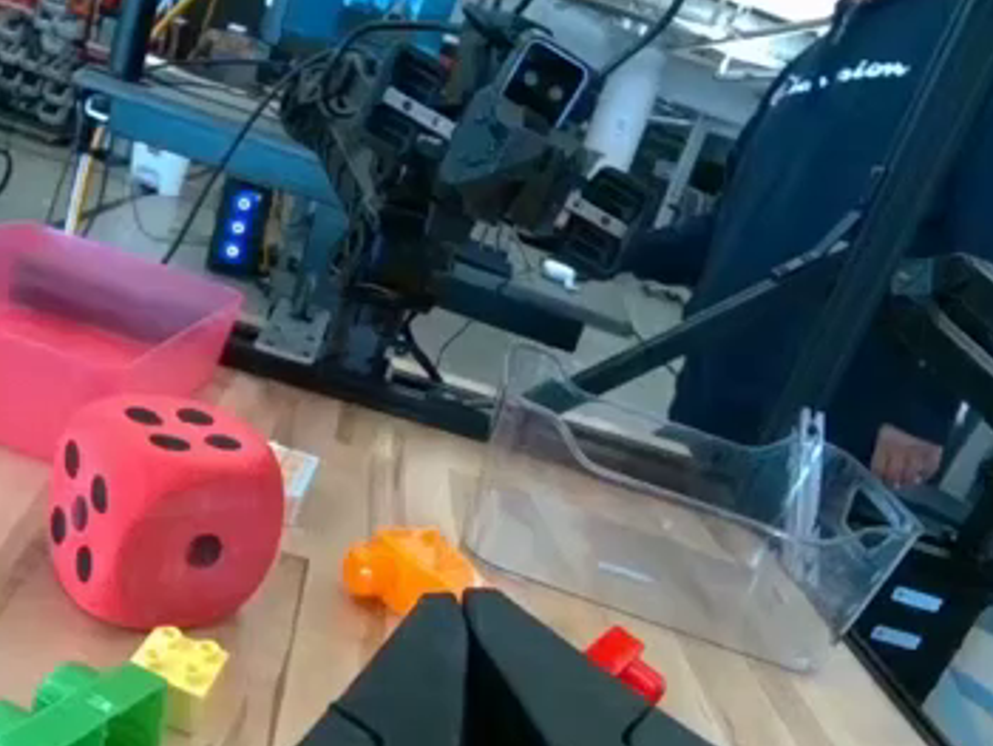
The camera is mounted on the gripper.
[request] A stop to keep the red die at (165, 480) from being shoved away by the gripper should go on which side of the red die at (165, 480), right or left, in the camera's view?
[reply] left
[request] Should the camera swing right or left to bring the red die at (165, 480) toward the centre of the view?
[reply] left
